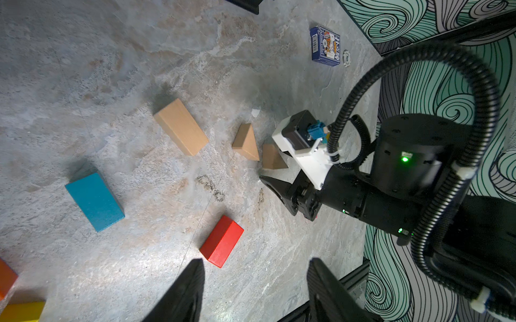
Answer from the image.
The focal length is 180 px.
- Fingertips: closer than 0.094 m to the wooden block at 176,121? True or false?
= False
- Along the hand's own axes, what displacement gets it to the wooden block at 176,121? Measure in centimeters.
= 8.9 left, then 3.6 up, then 14.2 forward
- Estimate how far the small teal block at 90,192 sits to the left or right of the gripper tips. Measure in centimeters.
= 15.3 left
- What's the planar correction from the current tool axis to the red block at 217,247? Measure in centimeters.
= 5.1 left, then 12.2 down
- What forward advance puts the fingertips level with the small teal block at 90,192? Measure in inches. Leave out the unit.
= 3.0
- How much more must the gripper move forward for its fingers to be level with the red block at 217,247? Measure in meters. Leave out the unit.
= 0.113
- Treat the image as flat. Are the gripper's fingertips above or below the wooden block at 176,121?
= Below
